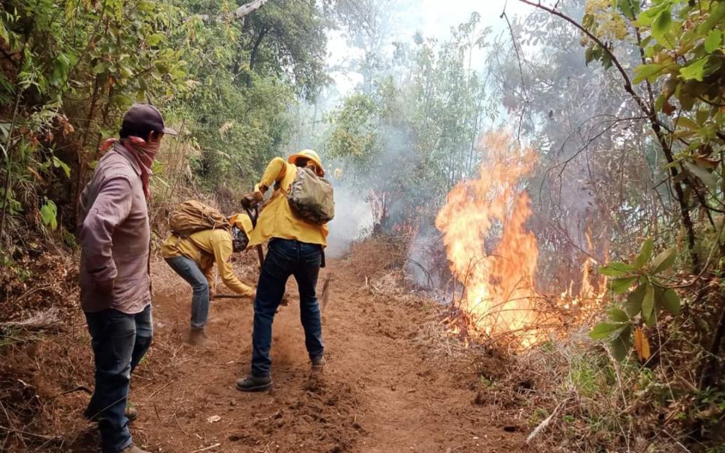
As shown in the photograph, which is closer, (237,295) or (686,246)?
(686,246)

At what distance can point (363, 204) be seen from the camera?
59.3ft

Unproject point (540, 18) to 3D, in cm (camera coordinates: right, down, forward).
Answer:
(392, -458, 950)

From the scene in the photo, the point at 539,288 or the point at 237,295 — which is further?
the point at 539,288

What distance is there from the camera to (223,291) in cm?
697

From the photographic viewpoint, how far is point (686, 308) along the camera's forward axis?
109 inches

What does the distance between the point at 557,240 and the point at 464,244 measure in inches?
61.0

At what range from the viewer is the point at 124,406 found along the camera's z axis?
261 centimetres

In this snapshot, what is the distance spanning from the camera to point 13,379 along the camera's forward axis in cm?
285

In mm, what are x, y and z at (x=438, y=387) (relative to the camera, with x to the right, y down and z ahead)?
(738, 1555, 4168)

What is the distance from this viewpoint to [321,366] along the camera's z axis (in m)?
4.26

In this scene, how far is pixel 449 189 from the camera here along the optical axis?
37.9ft

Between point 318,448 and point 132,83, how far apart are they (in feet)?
13.7

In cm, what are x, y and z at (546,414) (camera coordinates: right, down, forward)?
(140, 143, 328)

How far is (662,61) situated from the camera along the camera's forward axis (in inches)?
85.8

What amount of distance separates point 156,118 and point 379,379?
314 centimetres

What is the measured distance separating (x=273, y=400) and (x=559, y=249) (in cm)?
544

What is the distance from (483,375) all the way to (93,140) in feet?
16.8

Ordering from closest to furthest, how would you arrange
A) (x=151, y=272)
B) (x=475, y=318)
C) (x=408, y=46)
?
(x=475, y=318)
(x=151, y=272)
(x=408, y=46)

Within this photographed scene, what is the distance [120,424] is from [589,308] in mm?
4344

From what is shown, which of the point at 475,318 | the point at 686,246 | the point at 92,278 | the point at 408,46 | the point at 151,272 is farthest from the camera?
the point at 408,46

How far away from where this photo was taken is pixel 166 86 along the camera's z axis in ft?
15.2
